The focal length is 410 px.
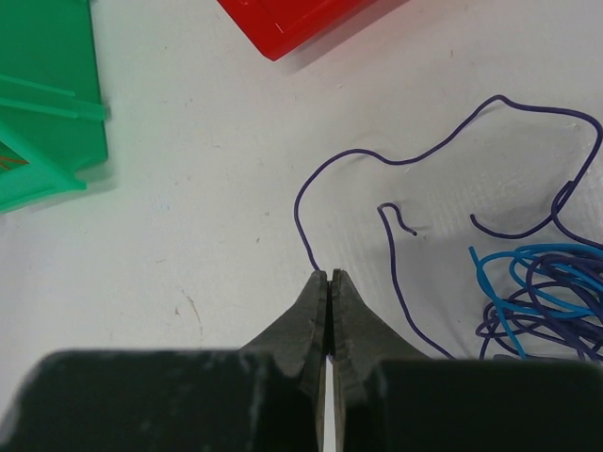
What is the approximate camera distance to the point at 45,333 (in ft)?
1.196

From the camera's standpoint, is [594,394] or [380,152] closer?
[594,394]

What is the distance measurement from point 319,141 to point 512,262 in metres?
0.112

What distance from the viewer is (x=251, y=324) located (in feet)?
0.805

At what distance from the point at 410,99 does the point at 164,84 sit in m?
0.170

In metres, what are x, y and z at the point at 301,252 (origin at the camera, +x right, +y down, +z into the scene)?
(0.000, 0.014, 0.224)

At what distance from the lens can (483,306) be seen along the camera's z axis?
0.173 metres

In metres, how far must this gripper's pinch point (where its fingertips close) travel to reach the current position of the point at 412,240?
0.060

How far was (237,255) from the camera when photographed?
24.8cm

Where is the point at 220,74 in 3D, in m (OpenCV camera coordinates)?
(-0.050, -0.092, 0.249)

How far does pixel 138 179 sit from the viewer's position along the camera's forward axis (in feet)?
0.959

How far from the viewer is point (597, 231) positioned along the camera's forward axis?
14.8cm

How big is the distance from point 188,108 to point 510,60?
18.9 cm

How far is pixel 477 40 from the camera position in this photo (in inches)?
6.71

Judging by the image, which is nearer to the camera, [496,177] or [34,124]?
[496,177]

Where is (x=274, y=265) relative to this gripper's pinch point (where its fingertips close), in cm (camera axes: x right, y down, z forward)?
(-2.5, 0.5, 8.5)

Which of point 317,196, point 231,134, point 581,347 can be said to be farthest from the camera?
point 231,134

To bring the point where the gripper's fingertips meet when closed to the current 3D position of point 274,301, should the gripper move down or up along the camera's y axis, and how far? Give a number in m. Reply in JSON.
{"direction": "down", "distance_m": 0.026}

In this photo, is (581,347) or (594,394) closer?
(594,394)

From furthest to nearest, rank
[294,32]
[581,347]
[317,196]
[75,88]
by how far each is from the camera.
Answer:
[75,88], [317,196], [294,32], [581,347]

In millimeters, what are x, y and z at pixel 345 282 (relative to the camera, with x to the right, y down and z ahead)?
(13, 17, 125)

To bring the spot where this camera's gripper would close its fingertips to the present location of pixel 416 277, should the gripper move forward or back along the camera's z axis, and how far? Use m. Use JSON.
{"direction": "forward", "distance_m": 0.040}

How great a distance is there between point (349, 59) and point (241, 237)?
4.61 inches

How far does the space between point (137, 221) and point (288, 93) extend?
0.485ft

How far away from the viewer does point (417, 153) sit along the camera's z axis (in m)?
0.186

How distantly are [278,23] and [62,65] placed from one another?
0.184 metres

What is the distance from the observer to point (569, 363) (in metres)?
0.030
